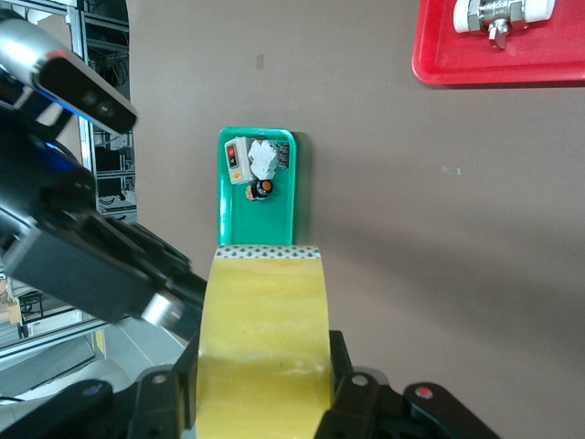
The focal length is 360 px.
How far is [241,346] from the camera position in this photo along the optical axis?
0.134 meters

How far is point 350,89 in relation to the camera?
24.81 inches

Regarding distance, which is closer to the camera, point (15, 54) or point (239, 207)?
point (15, 54)

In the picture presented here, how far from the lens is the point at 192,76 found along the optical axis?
3.207ft

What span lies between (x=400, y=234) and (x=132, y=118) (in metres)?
0.476

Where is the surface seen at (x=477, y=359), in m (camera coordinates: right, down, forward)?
(0.281, 0.214, 0.539)

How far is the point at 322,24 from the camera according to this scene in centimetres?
65.3

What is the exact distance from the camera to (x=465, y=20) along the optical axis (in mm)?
445

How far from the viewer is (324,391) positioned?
0.129 m

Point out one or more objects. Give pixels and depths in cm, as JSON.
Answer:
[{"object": "tape", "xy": [265, 330], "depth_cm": 13.7}]

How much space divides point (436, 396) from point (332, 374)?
1.46 inches

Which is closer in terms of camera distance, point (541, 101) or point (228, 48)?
point (541, 101)

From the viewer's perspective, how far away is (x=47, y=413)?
0.322 feet

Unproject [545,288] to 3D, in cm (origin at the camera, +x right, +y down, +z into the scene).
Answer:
(33.2, 9.0, 46.4)

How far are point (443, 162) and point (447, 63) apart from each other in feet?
0.463

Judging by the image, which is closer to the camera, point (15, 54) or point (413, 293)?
point (15, 54)

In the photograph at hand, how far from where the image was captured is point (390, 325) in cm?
64.0

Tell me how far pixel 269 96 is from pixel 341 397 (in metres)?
0.750
